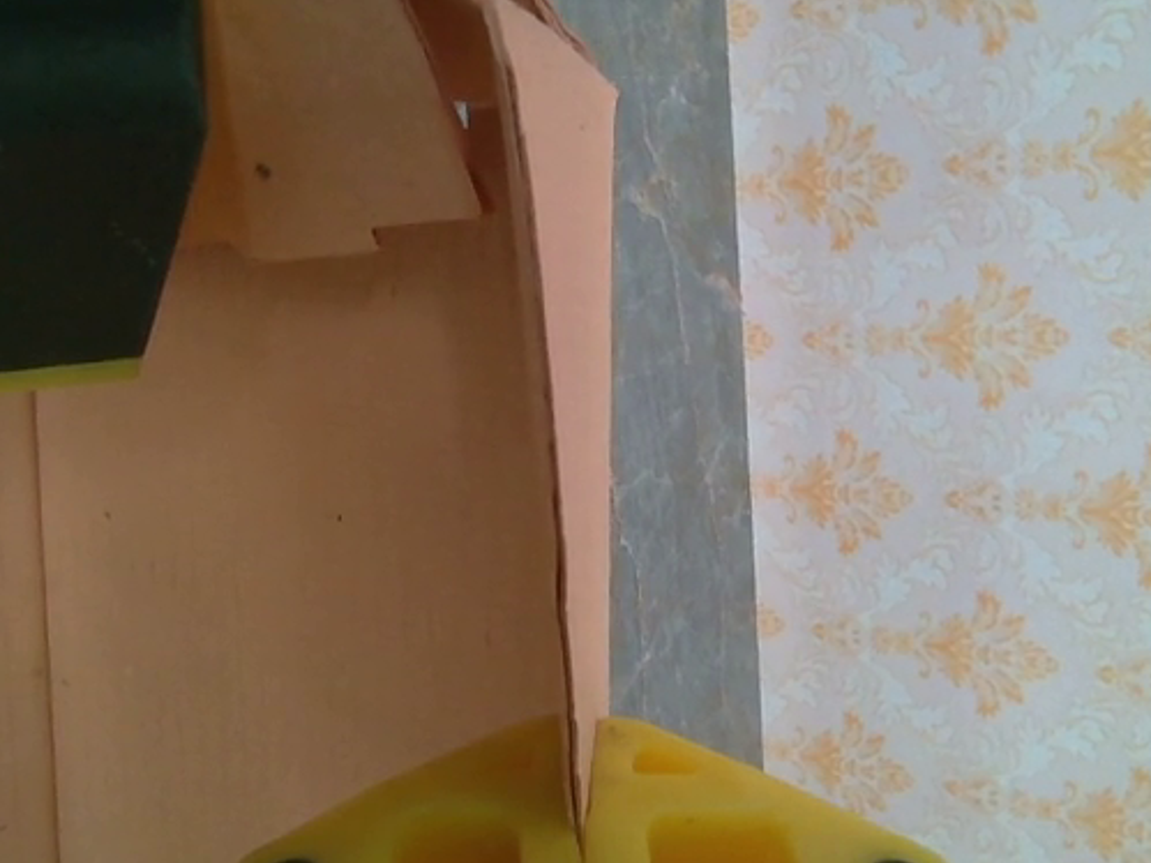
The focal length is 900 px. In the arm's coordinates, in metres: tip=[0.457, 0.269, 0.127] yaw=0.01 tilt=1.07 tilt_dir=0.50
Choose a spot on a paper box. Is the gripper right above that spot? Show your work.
Paper box: at (162, 612)
Going straight down, the gripper lands at: (175, 655)
Gap right in the picture: about -0.001 m
Gap up in the picture: about 0.006 m
Picture right, in the arm's axes = (cos(yaw), sin(yaw)) = (cos(0.01), sin(0.01)) = (1.000, 0.010)
Picture up, in the arm's axes = (-sin(yaw), cos(yaw)) = (-0.010, 1.000)
Move = gap right * picture right + gap up * picture up = -0.001 * (1.000, 0.010) + 0.006 * (-0.010, 1.000) = (-0.001, 0.006) m
Target = tip + move = (0.457, 0.269) + (-0.001, 0.006) = (0.456, 0.275) m
Distance to move = sqrt((-0.001)^2 + 0.006^2) = 0.006 m
Lined up (within 0.02 m)? 0.006 < 0.02, so yes
